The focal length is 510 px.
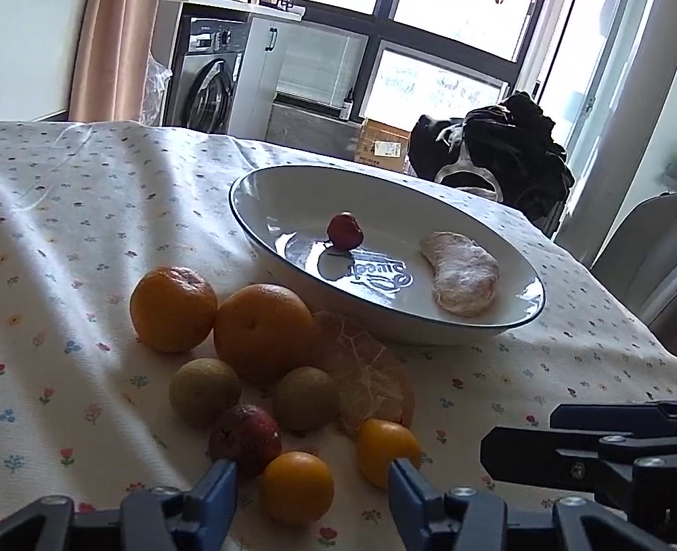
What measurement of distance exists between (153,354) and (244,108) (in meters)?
2.331

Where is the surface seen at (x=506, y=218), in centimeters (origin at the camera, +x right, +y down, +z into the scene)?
(20.0, -7.2, 58.2)

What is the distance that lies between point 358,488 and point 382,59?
2.919m

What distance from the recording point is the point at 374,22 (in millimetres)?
2624

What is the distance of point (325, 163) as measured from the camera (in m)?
0.551

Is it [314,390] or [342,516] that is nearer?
[342,516]

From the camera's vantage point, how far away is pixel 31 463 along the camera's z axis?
0.144 m

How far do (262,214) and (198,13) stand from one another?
5.211ft

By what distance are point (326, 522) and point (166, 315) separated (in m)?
0.107

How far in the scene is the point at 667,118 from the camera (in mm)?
1124

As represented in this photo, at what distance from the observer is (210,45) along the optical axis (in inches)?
66.97

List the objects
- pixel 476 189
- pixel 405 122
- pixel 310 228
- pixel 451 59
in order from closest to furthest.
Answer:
1. pixel 310 228
2. pixel 476 189
3. pixel 451 59
4. pixel 405 122

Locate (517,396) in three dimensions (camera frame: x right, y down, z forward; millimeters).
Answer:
(102, 66, 266)

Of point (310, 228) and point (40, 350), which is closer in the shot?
point (40, 350)

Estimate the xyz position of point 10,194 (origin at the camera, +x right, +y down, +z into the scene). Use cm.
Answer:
(-22.9, -6.6, 29.9)

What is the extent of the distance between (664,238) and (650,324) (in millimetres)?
340

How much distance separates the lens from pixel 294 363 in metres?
0.207

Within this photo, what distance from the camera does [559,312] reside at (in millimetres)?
381

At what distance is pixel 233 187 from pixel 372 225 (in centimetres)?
12.8

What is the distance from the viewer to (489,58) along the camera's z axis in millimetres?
2593

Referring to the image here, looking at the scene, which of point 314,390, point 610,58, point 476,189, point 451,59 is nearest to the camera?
point 314,390

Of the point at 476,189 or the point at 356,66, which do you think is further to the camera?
the point at 356,66

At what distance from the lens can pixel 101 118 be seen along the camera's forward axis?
1147 mm
